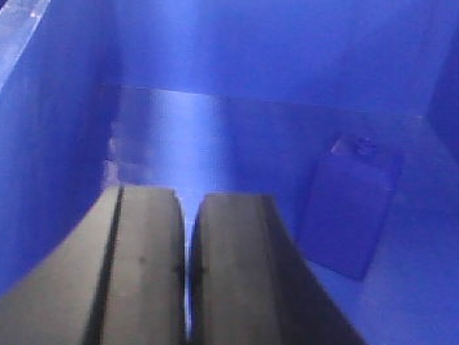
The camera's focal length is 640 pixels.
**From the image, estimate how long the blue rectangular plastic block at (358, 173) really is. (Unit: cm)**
Roughly 8.4 cm.

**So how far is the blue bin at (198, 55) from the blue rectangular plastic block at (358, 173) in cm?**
Around 24.2 cm.

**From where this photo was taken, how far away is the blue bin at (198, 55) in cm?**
58.2 cm or so.

